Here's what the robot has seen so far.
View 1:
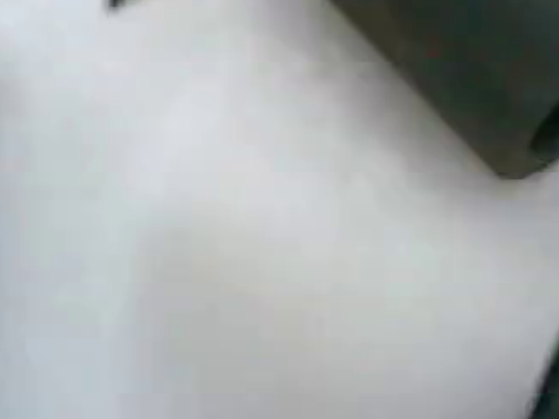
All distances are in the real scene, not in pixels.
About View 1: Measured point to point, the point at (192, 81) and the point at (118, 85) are 1.4 centimeters apart.
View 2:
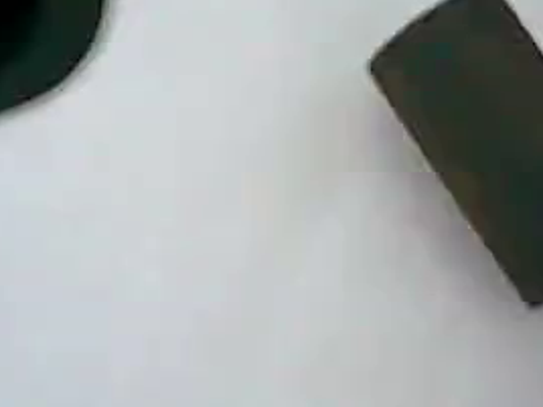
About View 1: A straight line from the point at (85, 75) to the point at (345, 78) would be 4.8 centimeters long.
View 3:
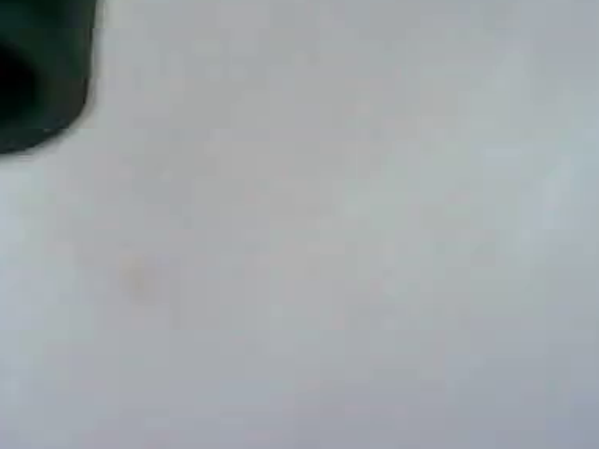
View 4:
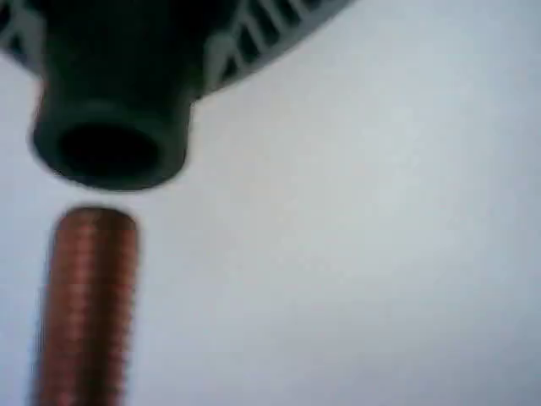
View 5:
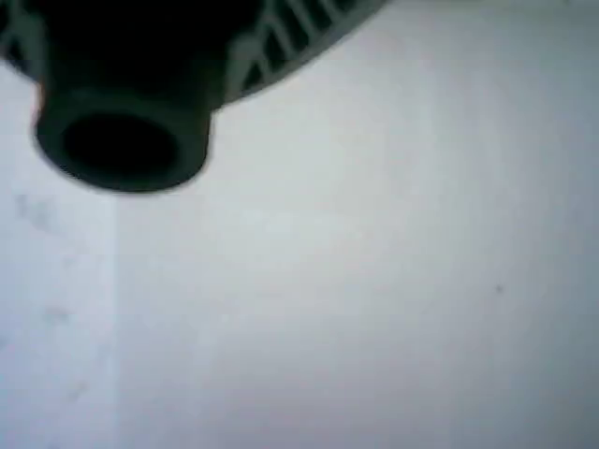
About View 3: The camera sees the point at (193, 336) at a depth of 22.0 centimeters.
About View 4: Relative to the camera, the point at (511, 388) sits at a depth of 20.4 centimeters.
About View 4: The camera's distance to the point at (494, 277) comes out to 23.2 centimeters.
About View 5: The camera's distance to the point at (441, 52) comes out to 21.2 centimeters.
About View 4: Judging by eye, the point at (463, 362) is 20.8 centimeters from the camera.
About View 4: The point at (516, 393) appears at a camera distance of 20.2 centimeters.
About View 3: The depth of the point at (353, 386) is 22.4 centimeters.
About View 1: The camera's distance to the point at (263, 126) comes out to 14.8 centimeters.
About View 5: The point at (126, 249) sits 21.4 centimeters from the camera.
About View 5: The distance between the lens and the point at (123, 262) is 21.5 centimeters.
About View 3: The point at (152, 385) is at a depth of 21.3 centimeters.
